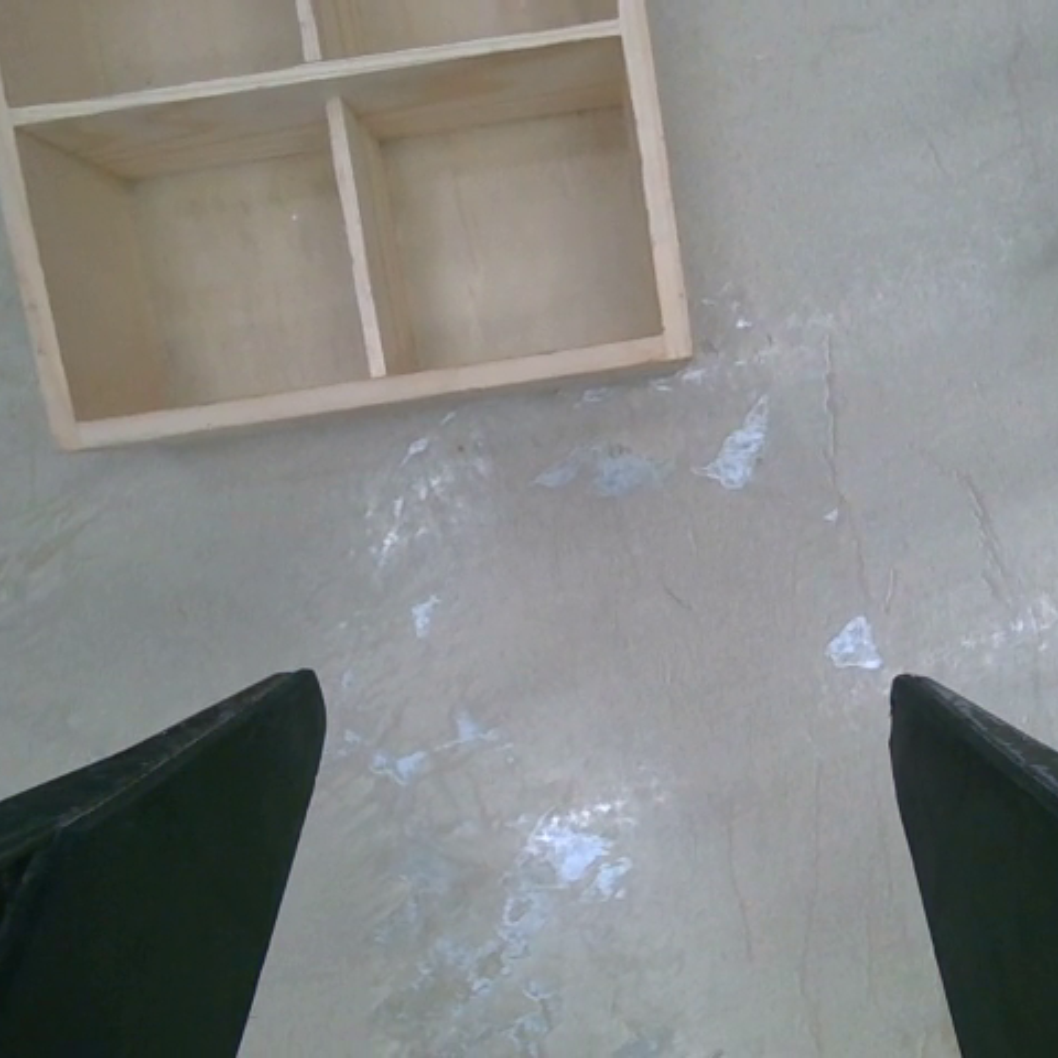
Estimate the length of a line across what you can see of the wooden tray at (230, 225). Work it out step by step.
Actual size ≈ 15.9 cm
Edge pixels: (7, 227), (662, 136)
Size in pixels = √((662 - 7)² + (227 - 136)²) = 661 px
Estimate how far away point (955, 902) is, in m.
0.115
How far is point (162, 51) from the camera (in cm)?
27.3
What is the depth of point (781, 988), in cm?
31.2
